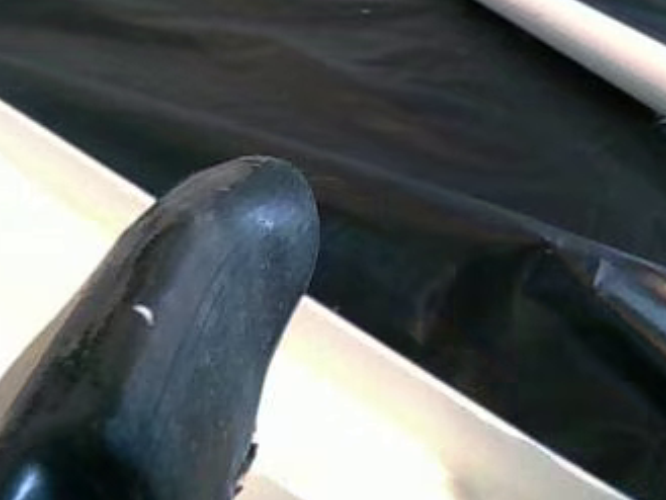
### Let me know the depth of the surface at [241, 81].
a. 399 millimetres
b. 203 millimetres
a

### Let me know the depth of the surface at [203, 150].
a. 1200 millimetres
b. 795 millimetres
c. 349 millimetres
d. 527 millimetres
c

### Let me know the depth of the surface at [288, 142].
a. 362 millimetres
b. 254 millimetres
a

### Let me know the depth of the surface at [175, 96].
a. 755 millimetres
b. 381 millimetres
b

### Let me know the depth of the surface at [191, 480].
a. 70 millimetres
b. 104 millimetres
a

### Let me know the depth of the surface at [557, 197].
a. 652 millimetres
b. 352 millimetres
b

